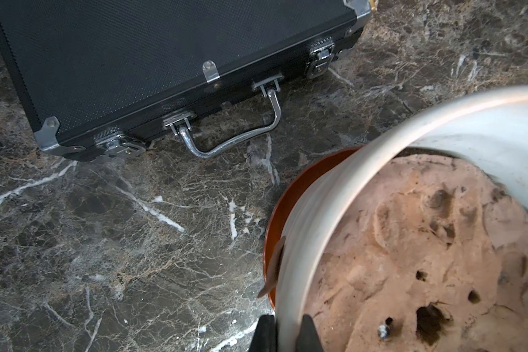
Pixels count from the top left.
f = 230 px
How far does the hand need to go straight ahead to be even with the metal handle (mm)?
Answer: 165
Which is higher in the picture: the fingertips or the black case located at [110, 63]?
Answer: the black case located at [110, 63]
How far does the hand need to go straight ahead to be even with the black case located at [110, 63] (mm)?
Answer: 151
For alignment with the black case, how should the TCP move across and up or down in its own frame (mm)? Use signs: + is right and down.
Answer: (-144, -95)
